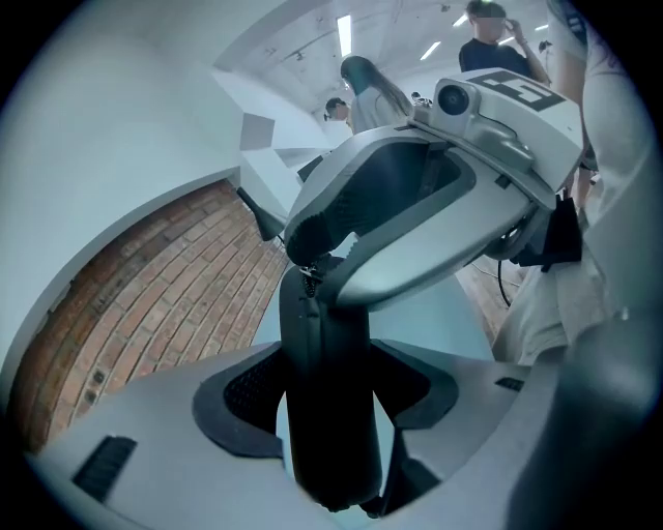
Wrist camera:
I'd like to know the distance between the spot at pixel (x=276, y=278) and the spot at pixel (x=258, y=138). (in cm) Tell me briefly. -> Just about 91.0 centimetres.
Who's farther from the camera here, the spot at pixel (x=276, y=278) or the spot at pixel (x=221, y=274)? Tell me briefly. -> Farther: the spot at pixel (x=276, y=278)
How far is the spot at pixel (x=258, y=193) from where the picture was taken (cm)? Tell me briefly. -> About 85.6 centimetres.
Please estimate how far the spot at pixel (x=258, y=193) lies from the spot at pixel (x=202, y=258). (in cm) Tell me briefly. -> They're about 51.8 centimetres apart.
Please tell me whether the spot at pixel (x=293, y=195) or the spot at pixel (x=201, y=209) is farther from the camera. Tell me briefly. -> Farther: the spot at pixel (x=293, y=195)
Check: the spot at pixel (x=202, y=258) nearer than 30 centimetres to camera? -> no
